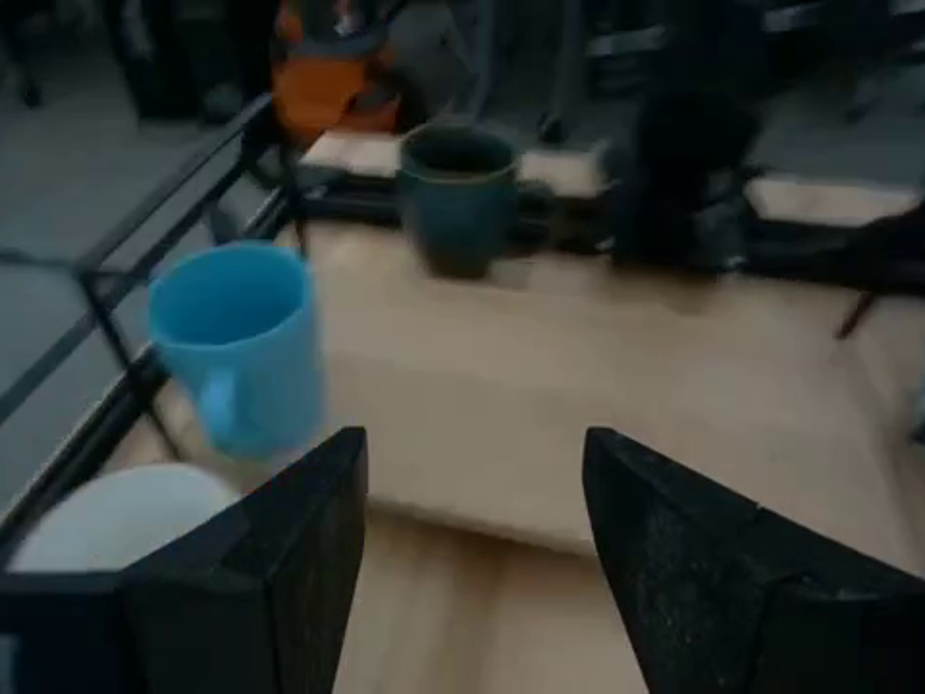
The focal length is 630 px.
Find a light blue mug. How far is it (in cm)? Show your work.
Location: (230, 307)
Edge pixels: (223, 246), (253, 458)
Apparent size = √((253 − 223)² + (458 − 246)²) = 214 px
Physical size ≈ 11.9 cm
Depth = focal length × physical size / apparent size = 630 × 11.9 / 214 = 35.0 cm
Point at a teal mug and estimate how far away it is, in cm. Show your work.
Location: (467, 247)
Edge pixels: (403, 140), (505, 239)
Apparent size = √((505 − 403)² + (239 − 140)²) = 142 px
Physical size ≈ 11.4 cm
Depth = focal length × physical size / apparent size = 630 × 11.4 / 142 = 50.6 cm
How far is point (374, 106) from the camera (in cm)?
215.0
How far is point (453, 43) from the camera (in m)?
3.018
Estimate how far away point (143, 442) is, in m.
0.432
